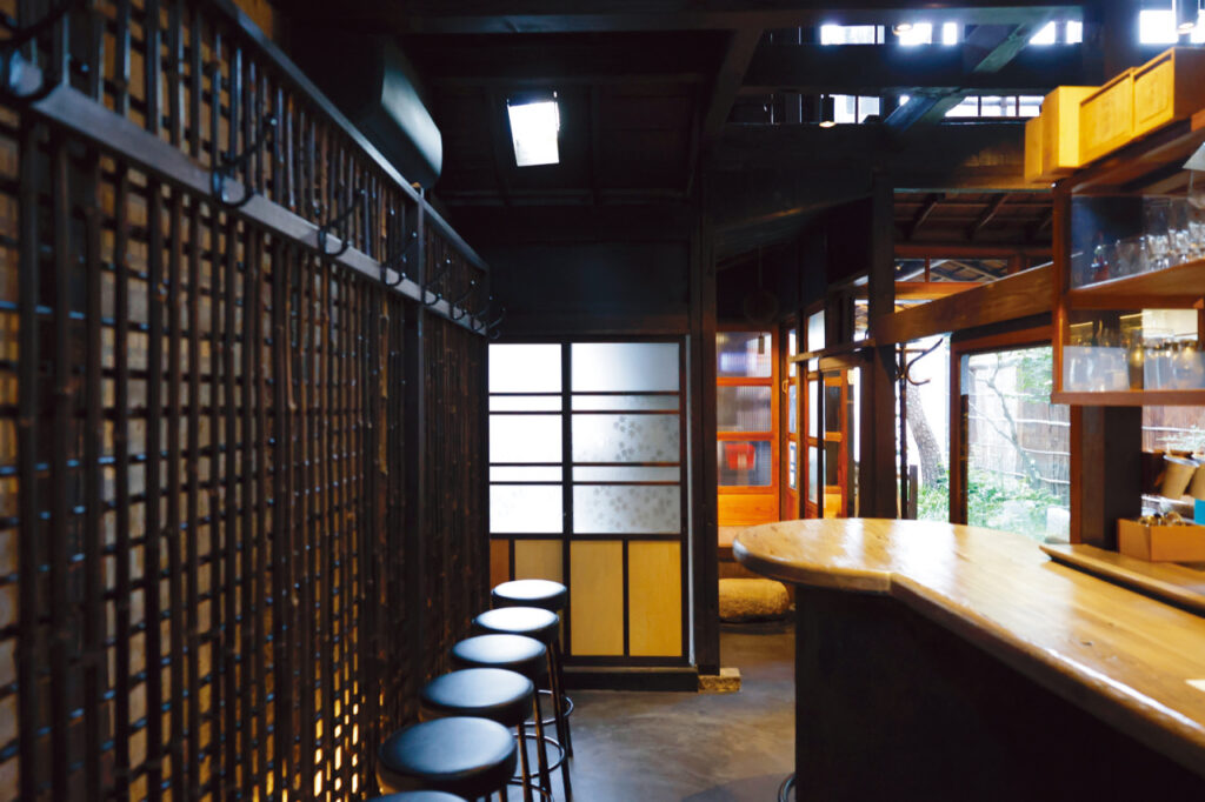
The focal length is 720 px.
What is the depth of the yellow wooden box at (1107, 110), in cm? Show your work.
Opposite edges: (1134, 68), (1080, 163)
Actual size ≈ 34.5 cm
Size in the image = √((1134 − 1080)² + (163 − 68)²) = 109 px
Depth = focal length × actual size / size in the image = 720 × 34.5 / 109 = 227.9 cm
